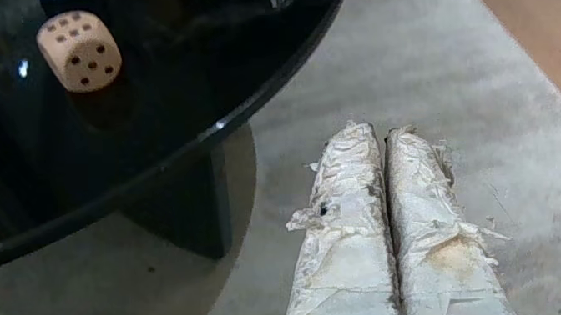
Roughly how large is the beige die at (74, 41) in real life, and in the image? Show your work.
True size: about 6.9 cm
Endpoints: (58, 14), (103, 88)
Size in pixels = sqrt((103 - 58)^2 + (88 - 14)^2) = 87 px
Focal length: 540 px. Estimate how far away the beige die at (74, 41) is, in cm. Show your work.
Distance = focal length * true size / size in pixels = 540 * 6.9 / 87 = 42.8 cm
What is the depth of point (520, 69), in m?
1.130
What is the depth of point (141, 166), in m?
0.404
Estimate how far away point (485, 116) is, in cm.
104.3
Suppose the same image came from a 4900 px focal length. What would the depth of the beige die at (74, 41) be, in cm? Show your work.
Distance = focal length * true size / size in pixels = 4900 * 6.9 / 87 = 388.6 cm
